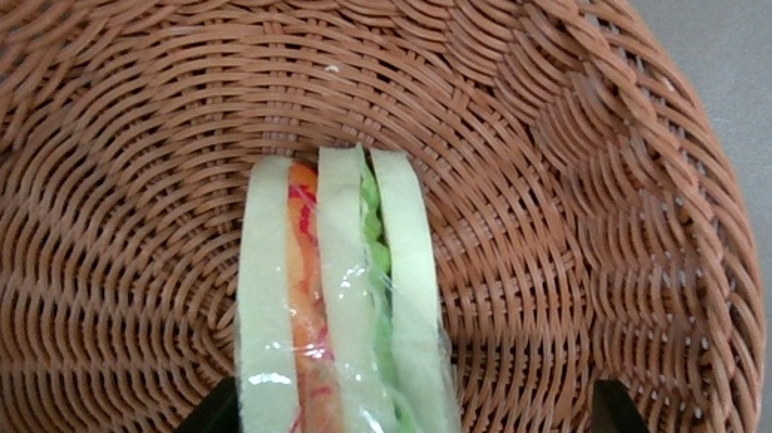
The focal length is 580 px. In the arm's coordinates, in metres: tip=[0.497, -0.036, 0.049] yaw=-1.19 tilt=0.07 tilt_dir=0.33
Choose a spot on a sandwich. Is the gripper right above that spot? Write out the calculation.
Sandwich: pixel (339, 334)
Where the gripper would land: (426, 390)
Error right in the image ≈ -0.020 m
Error up in the image ≈ 0.023 m
Image right, in the arm's axes = (cos(yaw), sin(yaw)) = (cos(-1.19), sin(-1.19)) = (0.372, -0.928)
Image up, in the arm's axes = (-sin(yaw), cos(yaw)) = (0.928, 0.372)
Move = error right · image right + error up · image up = -0.020 · (0.372, -0.928) + 0.023 · (0.928, 0.372) = (0.014, 0.027) m
Target = tip + move = (0.497, -0.036) + (0.014, 0.027) = (0.511, -0.009) m
Distance to move = √(0.014² + 0.027²) = 0.030 m
Lined up (within 0.02 m)? 0.030 ≥ 0.02, so no
